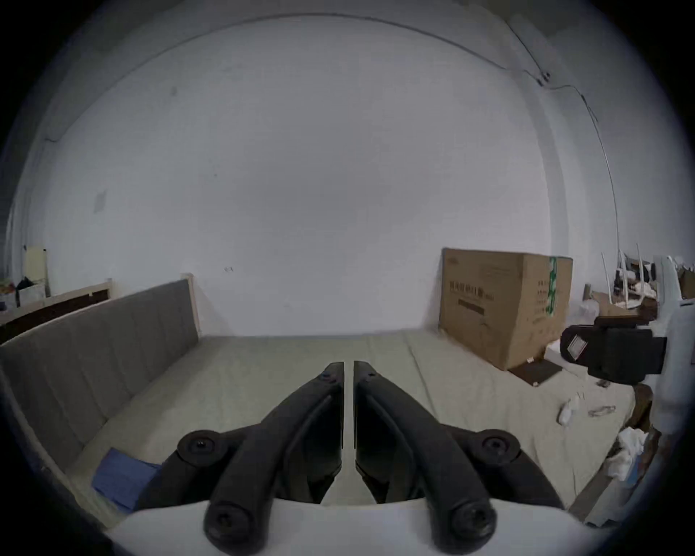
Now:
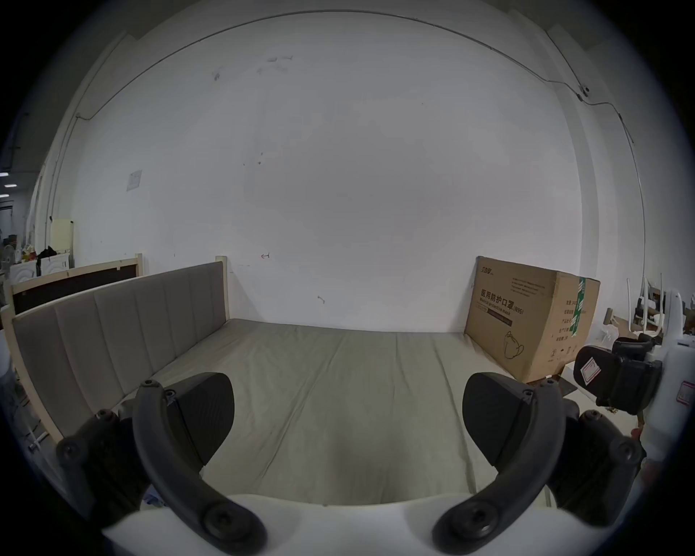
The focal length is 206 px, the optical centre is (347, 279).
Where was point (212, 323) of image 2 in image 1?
[183, 342]
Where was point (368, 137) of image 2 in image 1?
[323, 140]
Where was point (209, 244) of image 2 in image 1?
[175, 262]
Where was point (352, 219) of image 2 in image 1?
[311, 224]
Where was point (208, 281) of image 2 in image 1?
[175, 299]
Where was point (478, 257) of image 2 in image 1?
[443, 249]
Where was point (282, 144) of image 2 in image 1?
[239, 156]
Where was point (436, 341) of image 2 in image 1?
[409, 337]
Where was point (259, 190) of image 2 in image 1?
[218, 203]
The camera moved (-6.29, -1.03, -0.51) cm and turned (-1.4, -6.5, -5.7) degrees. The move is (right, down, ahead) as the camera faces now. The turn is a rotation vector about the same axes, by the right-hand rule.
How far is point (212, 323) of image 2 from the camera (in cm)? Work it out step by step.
Same point in image 1: (183, 342)
Lens distortion: too large to triangulate
Depth by eye ~ 92.9 cm
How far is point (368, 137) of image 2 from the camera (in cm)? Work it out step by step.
Same point in image 1: (323, 140)
Lens distortion: too large to triangulate
Depth by eye ~ 98.2 cm
